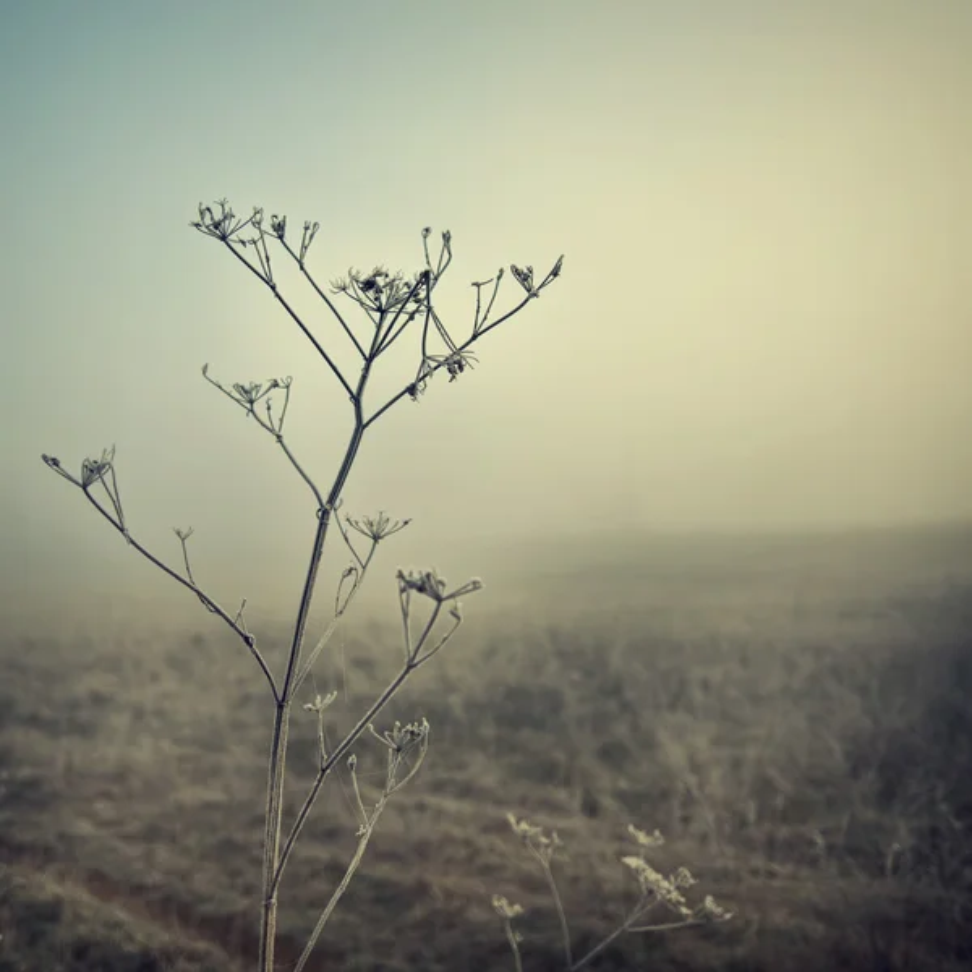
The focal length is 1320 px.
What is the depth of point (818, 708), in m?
1.48
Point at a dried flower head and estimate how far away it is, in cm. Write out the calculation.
Pixel: (658, 885)
Endpoints: (622, 857), (690, 914)
Apparent size = √((690 - 622)² + (914 - 857)²) = 89 px
Physical size ≈ 7.4 cm
Depth = focal length · physical size / apparent size = 1320 · 7.4 / 89 = 109.8 cm
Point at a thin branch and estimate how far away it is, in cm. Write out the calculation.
Pixel: (195, 592)
Endpoints: (85, 490), (279, 694)
Apparent size = √((279 - 85)² + (694 - 490)²) = 282 px
Physical size ≈ 16.6 cm
Depth = focal length · physical size / apparent size = 1320 · 16.6 / 282 = 77.7 cm
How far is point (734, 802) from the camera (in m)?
1.40
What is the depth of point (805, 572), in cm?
157.9
